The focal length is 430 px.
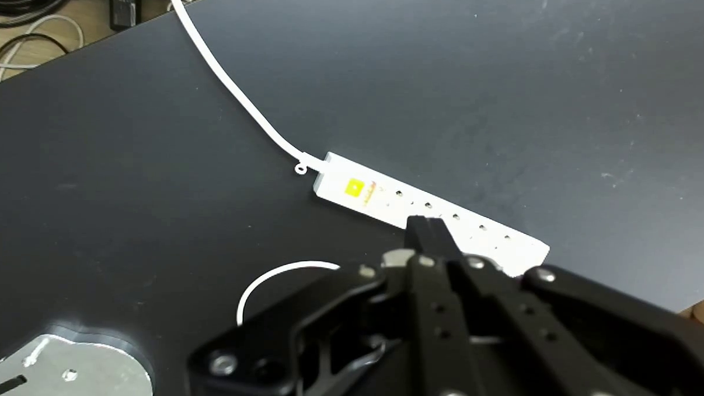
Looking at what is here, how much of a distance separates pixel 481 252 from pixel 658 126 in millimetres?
312

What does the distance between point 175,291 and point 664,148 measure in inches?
27.22

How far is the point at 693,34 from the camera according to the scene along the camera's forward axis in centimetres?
57.4

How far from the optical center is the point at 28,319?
491mm

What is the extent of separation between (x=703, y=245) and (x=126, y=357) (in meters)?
0.851

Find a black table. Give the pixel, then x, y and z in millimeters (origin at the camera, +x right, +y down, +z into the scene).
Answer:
(499,102), at (186, -120, 542)

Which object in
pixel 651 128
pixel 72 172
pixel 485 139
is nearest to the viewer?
pixel 72 172

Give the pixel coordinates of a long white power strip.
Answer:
(441, 210)

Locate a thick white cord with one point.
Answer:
(226,82)

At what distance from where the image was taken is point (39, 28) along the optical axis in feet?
3.423

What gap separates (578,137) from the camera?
22.80 inches

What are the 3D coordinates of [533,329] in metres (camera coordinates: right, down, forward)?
(0.038, 0.028, 0.091)

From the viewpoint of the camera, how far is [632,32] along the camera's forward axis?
55.4cm

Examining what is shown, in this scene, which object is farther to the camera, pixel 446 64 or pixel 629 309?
pixel 446 64

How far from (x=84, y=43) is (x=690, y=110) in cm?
126.6

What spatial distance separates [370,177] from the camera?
19.85 inches

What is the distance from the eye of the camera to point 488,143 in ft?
1.816

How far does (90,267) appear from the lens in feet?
1.608

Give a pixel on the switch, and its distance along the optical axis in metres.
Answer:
(354,188), 0.503 metres

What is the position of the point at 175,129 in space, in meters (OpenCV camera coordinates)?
(-0.194, -0.076, 0.470)

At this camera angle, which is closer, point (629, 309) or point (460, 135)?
point (629, 309)
